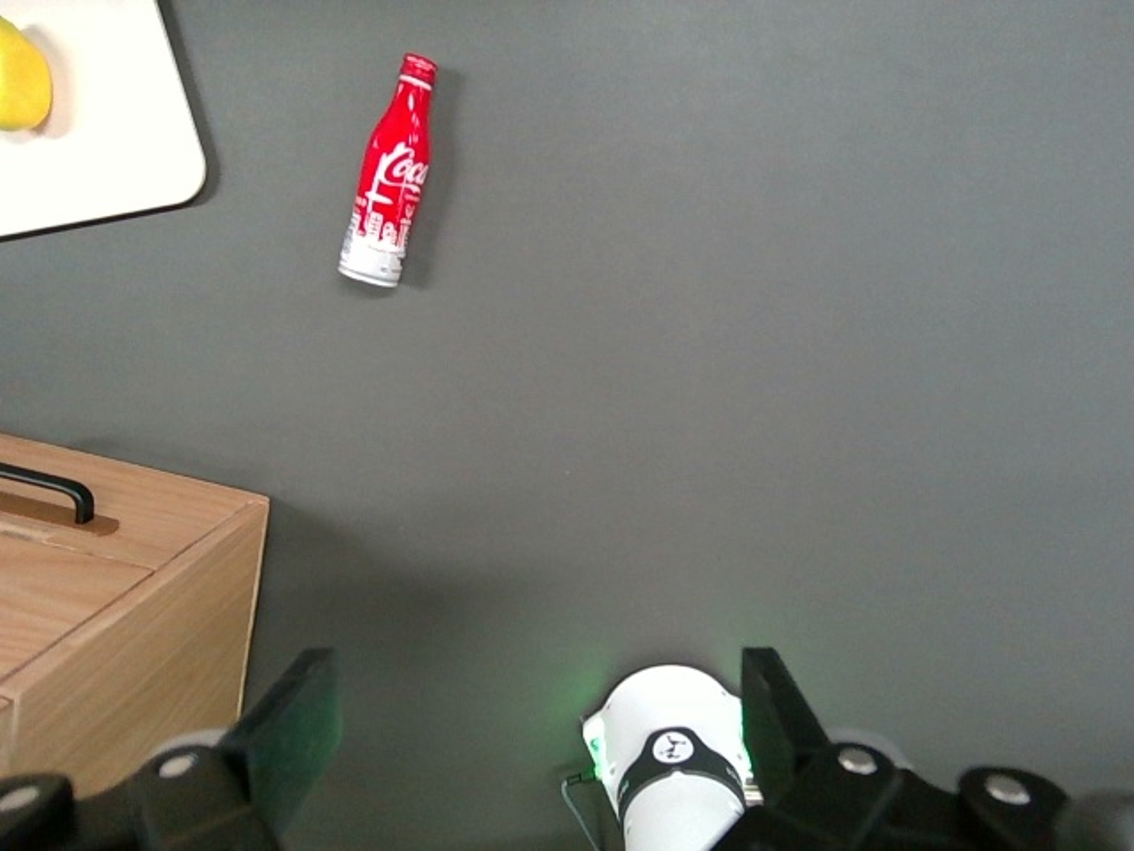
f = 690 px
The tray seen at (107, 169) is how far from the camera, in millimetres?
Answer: About 600 mm.
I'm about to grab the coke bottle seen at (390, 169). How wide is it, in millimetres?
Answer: Approximately 51 mm.
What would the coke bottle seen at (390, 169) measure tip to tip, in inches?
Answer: 7.2 in.
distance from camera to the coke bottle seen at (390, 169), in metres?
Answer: Around 0.542 m.
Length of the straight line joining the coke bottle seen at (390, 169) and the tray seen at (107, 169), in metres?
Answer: ~0.276 m
